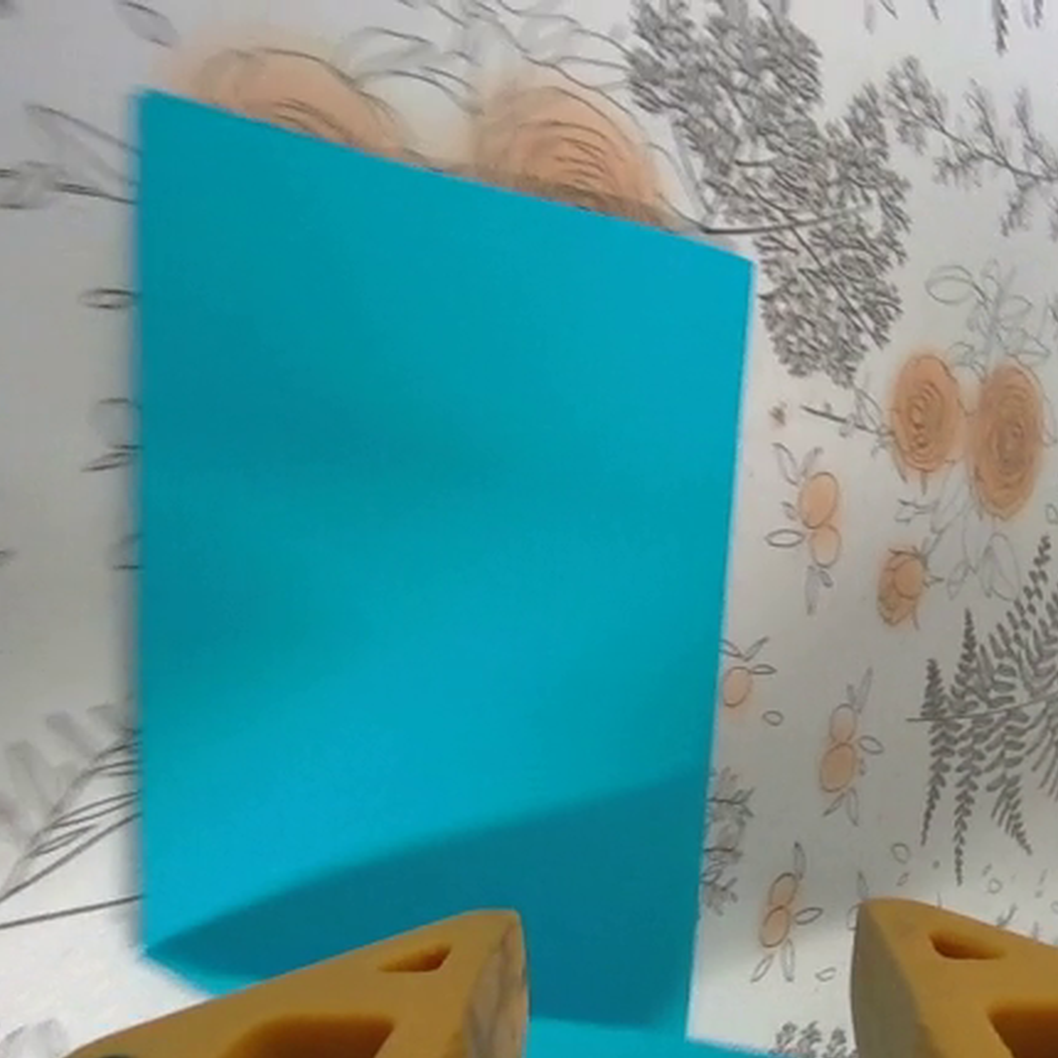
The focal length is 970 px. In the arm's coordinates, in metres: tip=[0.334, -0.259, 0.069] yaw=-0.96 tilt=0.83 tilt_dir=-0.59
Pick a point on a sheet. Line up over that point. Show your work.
Sheet: at (436, 567)
Where the gripper would land: (379, 790)
Offset right in the picture ≈ 0.010 m
Offset up in the picture ≈ 0.031 m
Picture right, in the arm's axes = (cos(yaw), sin(yaw)) = (cos(-0.96), sin(-0.96)) = (0.574, -0.819)
Picture up, in the arm's axes = (-sin(yaw), cos(yaw)) = (0.819, 0.574)
Move = offset right · picture right + offset up · picture up = 0.010 · (0.574, -0.819) + 0.031 · (0.819, 0.574) = (0.031, 0.010) m
New position = tip + move = (0.334, -0.259) + (0.031, 0.010) = (0.365, -0.249) m
Distance to move = √(0.031² + 0.010²) = 0.033 m
Lined up to begin with (within 0.02 m)? 0.033 ≥ 0.02, so no
